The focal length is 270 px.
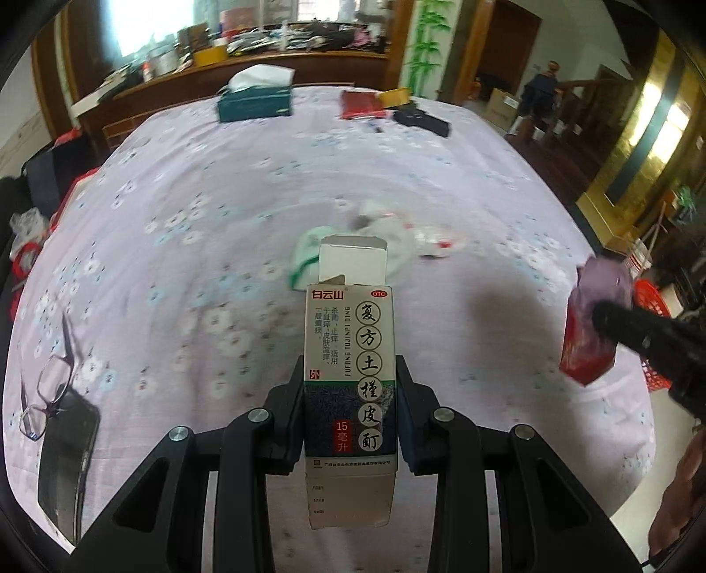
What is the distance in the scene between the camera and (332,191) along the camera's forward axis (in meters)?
0.302

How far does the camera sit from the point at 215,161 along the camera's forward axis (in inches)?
12.89

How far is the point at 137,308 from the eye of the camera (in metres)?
0.200

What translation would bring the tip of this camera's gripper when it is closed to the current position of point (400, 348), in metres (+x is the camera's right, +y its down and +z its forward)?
(0.039, 0.009, 0.077)

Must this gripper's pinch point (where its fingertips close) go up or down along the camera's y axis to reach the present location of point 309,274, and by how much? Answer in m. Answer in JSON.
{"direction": "up", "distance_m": 0.049}

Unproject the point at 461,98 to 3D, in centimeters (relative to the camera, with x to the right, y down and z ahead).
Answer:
(38.8, -69.0, 71.8)

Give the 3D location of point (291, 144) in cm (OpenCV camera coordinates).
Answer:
(-9.0, -22.4, 35.8)

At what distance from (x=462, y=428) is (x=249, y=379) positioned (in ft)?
0.525

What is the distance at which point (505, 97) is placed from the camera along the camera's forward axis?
2.268 m

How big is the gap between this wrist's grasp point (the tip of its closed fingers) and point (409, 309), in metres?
0.110

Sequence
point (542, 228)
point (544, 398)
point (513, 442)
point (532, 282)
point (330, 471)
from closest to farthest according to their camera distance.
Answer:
point (513, 442)
point (330, 471)
point (544, 398)
point (532, 282)
point (542, 228)

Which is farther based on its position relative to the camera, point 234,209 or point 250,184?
point 250,184

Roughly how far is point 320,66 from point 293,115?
0.381 meters

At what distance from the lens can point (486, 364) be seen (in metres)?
0.205

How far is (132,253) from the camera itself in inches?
9.09

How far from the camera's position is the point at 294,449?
7.2 cm

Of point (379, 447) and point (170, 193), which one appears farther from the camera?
point (170, 193)

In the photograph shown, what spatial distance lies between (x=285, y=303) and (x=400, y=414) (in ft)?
0.512

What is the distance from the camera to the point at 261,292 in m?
0.223

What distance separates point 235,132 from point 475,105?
164.52 inches

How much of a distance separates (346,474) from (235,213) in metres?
0.274

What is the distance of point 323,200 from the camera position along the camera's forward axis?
0.955 feet

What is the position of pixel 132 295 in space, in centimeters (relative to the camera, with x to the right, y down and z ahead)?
(-21.8, 0.3, 20.5)

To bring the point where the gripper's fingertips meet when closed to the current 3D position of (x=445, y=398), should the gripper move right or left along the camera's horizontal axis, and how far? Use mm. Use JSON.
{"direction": "right", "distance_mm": 72}

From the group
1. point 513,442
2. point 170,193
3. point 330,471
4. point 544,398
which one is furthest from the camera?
point 170,193

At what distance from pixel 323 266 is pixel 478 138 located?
21.08 inches

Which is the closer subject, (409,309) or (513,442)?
(513,442)
